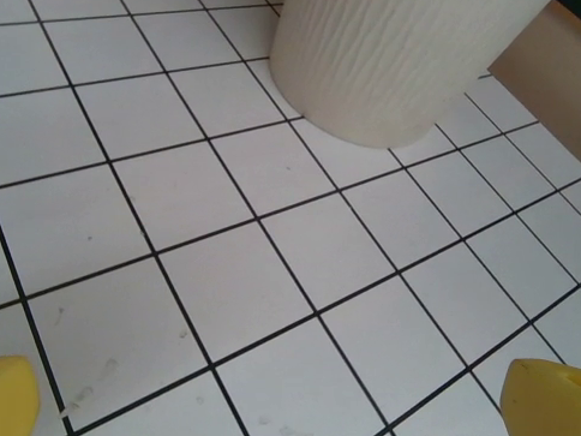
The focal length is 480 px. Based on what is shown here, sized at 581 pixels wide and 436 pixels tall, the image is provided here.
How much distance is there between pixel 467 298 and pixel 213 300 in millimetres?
245

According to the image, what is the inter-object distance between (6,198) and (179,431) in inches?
8.71

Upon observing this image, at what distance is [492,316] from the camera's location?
459 mm

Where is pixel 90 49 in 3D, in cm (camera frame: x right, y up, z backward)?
(-20.9, 17.6, -48.0)

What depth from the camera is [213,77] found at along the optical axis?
1.700 ft

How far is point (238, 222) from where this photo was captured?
421mm

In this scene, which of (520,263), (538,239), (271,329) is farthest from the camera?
(538,239)

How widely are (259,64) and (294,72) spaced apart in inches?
2.80

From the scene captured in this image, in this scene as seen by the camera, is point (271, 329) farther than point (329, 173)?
No

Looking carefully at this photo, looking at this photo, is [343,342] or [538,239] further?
[538,239]

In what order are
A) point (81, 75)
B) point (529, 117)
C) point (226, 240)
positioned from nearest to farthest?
1. point (226, 240)
2. point (81, 75)
3. point (529, 117)

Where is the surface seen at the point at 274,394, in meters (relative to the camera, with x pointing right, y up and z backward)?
(-0.012, -0.128, -0.346)

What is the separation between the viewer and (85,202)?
0.381 meters

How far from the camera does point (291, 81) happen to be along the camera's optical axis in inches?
20.31

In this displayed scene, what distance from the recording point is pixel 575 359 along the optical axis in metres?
0.464

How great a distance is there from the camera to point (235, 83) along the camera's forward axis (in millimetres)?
525

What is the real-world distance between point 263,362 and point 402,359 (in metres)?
0.120

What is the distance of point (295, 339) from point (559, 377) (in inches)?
11.97

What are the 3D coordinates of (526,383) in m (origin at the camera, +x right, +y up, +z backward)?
(0.043, -0.030, -0.090)

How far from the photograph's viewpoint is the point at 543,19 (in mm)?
714

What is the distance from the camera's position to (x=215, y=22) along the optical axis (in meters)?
0.577

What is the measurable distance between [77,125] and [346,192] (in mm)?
266

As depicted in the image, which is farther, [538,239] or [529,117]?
[529,117]
